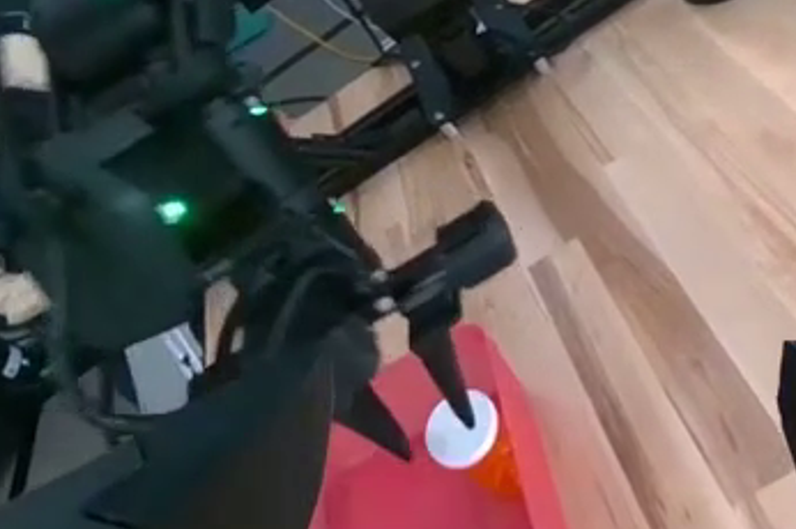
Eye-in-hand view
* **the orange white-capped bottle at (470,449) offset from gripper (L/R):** Left by 25mm.
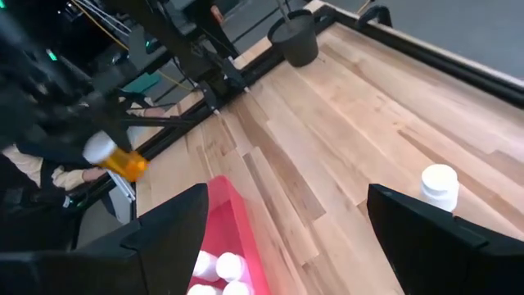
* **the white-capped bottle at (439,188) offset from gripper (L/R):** Right by 193mm.
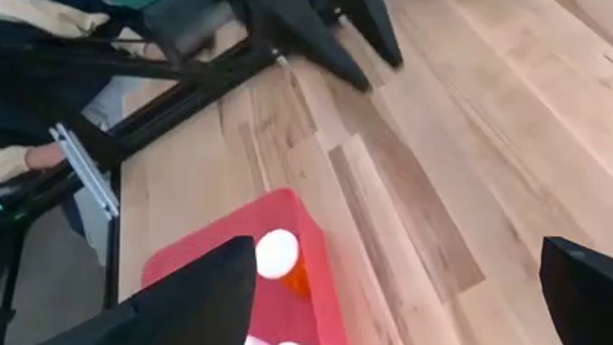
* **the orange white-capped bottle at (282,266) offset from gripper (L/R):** Left by 79mm.
